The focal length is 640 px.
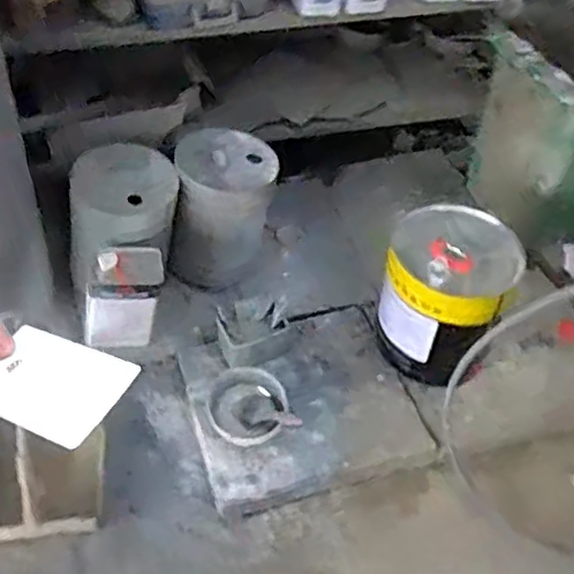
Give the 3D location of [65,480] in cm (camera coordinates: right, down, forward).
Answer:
(-53.7, 45.6, 157.3)

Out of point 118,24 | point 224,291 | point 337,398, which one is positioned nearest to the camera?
point 118,24

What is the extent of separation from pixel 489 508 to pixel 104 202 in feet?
3.502

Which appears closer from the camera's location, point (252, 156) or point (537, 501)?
point (537, 501)

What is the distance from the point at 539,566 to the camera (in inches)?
57.32

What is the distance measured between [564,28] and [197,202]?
111.9 centimetres

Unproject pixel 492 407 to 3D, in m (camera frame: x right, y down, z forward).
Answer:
(0.440, 0.250, 1.589)

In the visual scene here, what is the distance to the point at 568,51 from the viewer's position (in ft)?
6.028

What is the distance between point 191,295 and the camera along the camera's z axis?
1845 mm

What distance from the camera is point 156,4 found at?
1.408 m

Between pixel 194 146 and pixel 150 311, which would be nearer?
pixel 150 311

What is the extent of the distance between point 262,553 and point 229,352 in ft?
1.364

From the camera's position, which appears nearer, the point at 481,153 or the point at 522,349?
the point at 522,349

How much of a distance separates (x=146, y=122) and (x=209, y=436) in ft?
2.730

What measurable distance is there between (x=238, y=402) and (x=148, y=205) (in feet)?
1.648

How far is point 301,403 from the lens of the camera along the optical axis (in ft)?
5.297

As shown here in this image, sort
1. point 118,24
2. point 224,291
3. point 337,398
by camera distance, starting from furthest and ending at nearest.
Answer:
1. point 224,291
2. point 337,398
3. point 118,24

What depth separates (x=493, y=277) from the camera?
1426 mm

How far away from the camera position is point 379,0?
1.574 m

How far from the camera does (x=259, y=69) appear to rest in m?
2.139

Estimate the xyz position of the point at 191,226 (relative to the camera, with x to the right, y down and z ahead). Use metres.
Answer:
(-0.250, -0.160, 1.660)

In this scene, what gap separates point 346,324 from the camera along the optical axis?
175.5cm

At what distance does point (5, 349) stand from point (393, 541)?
1293mm
